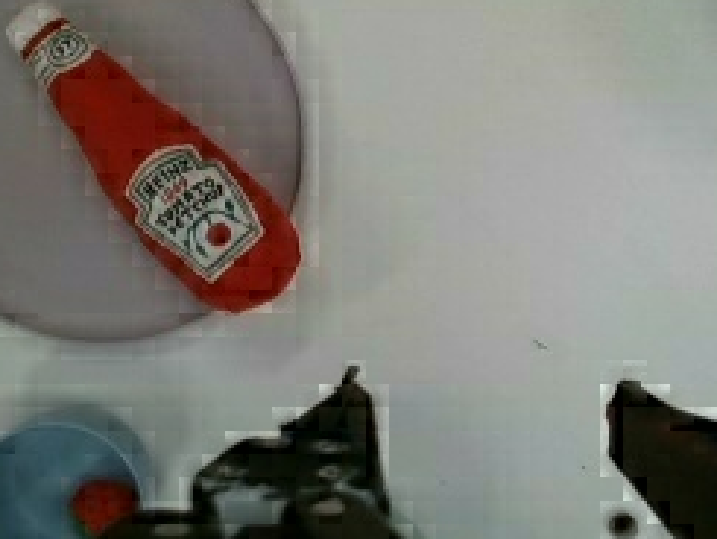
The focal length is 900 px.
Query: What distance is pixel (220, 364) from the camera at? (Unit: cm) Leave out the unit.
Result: 54.8
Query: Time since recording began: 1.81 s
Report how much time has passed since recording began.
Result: 1.81 s have passed since recording began.
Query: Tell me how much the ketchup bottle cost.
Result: Can't tell from the photo.
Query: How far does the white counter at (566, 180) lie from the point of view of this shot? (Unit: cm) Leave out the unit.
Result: 56.5
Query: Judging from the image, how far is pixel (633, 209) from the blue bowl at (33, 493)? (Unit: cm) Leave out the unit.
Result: 40.2
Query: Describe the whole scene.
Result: A red Heinz tomato ketchup bottle, possibly a toy, lies across a pale round plate on a white surface. Below it at the lower left is a blue round container with something red inside. Two dark gripper fingers reach in from the bottom edge.
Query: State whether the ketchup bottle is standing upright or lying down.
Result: It is lying down.
